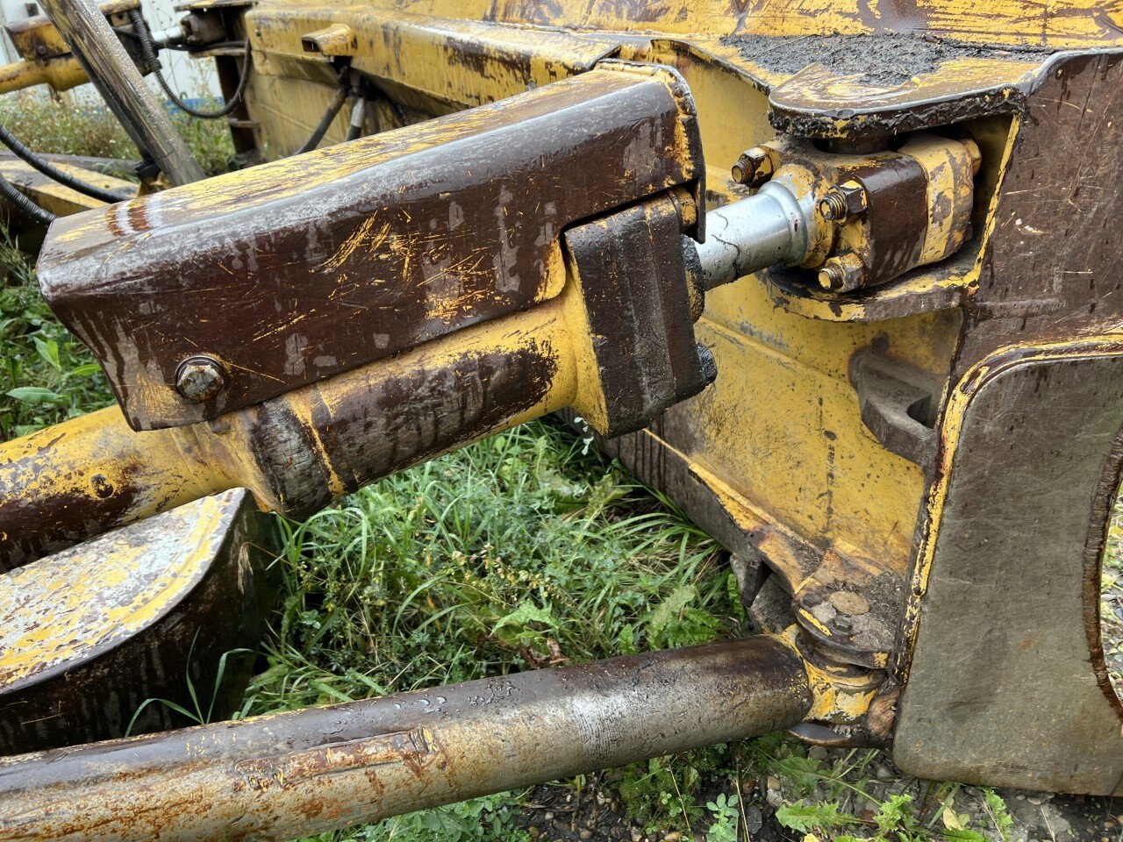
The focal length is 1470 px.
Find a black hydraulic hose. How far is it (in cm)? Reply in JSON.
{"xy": [168, 88], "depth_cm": 333.6}
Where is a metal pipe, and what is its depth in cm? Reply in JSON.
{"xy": [754, 236], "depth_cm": 145.6}
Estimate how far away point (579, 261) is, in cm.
134.9
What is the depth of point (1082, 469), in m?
1.53
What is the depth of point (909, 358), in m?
1.64
